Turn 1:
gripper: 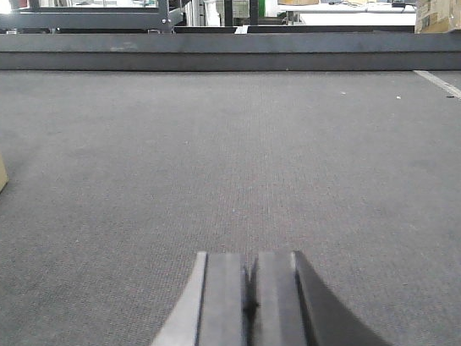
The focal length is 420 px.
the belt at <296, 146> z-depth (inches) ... 21.5
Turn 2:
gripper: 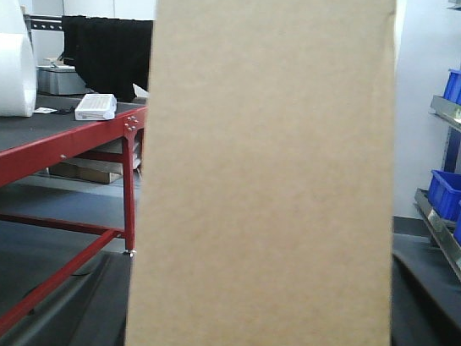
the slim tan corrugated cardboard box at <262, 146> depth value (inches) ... 3.1
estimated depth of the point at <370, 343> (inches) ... 2.9
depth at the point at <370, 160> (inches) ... 3.0
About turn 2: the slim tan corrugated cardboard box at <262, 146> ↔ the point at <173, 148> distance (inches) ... 0.7
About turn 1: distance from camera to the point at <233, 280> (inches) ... 3.8
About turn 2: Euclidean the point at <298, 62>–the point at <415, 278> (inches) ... 2.1
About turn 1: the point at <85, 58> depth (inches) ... 37.5
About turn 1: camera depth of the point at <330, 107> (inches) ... 26.8
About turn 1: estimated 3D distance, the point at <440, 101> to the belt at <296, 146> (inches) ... 12.1
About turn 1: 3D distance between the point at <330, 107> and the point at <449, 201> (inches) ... 12.0
